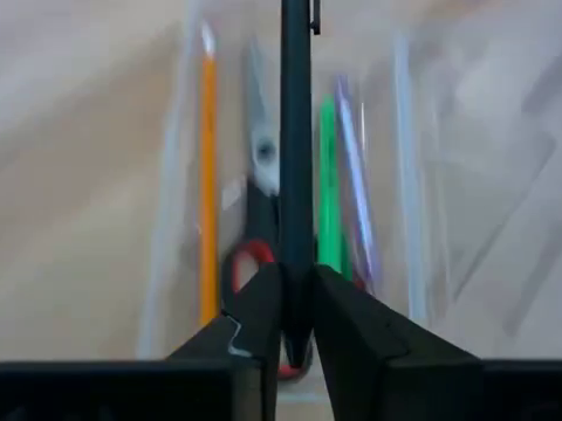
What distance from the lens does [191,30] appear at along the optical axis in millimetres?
221

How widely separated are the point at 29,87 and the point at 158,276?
0.115m

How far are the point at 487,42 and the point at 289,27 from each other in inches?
10.15

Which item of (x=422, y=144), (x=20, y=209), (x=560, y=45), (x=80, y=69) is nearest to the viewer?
(x=20, y=209)

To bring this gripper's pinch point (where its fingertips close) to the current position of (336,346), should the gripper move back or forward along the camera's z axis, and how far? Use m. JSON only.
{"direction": "back", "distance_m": 0.028}

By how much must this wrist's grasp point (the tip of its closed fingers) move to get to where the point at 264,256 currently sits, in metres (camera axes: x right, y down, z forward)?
(-0.013, 0.003, 0.078)

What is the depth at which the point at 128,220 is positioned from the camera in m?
0.179

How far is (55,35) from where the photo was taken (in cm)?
19.4

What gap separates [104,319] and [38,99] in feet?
0.372

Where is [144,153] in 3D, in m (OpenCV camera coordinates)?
(-0.070, -0.029, 0.191)

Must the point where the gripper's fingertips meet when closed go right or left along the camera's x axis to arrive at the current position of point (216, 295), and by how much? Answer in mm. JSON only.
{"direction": "left", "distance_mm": 36}

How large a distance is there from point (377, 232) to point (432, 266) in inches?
1.57

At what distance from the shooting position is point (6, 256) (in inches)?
6.23

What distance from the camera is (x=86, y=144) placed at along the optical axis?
7.20 inches

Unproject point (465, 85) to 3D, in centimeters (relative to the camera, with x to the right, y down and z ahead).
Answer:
(13.4, -9.1, 28.2)

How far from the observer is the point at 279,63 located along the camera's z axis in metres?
0.234

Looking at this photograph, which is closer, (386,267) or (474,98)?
(386,267)

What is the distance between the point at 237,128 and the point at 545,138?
0.779ft

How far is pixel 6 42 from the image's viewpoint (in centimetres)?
18.4

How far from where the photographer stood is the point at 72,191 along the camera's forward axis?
0.175 meters

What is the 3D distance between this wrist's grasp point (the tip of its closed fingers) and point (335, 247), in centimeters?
9.7

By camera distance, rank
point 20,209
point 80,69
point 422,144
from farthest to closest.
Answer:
point 422,144
point 80,69
point 20,209

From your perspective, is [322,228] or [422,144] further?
[422,144]

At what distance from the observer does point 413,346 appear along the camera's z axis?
2.45 inches

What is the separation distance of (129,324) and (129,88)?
12.2 centimetres

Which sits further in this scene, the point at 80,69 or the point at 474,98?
the point at 474,98

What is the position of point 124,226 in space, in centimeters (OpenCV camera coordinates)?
(-7.5, 0.8, 17.8)
